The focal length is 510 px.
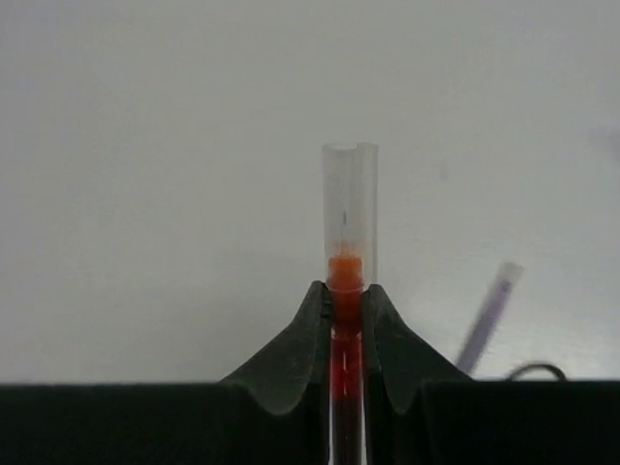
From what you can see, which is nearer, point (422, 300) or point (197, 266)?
point (422, 300)

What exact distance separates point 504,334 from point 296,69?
0.828 ft

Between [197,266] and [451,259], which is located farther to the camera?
[197,266]

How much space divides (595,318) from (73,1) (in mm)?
495

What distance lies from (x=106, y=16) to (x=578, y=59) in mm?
393

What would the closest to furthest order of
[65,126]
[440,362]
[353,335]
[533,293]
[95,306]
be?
[440,362], [353,335], [533,293], [95,306], [65,126]

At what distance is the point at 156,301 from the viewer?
37.8cm

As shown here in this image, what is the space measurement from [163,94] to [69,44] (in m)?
0.105

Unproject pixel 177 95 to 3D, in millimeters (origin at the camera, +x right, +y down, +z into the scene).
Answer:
(-106, -110, 419)

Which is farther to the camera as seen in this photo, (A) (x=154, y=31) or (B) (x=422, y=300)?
(A) (x=154, y=31)

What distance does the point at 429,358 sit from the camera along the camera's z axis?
0.089 meters

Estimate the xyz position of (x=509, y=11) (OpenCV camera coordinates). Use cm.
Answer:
(15.8, -17.5, 38.7)

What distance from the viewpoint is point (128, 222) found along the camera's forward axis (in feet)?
1.306

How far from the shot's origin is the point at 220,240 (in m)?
0.381

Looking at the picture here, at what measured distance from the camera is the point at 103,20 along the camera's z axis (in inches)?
17.81

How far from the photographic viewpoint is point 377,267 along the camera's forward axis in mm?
354

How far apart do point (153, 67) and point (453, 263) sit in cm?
29.0

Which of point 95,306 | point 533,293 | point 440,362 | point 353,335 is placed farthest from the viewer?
point 95,306

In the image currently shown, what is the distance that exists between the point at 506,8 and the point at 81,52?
355mm

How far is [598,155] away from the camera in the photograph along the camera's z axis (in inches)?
13.61

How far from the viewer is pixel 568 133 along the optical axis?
1.159ft

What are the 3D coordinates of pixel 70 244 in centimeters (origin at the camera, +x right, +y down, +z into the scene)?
(-18.0, 0.9, 40.2)

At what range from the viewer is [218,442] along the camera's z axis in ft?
0.109
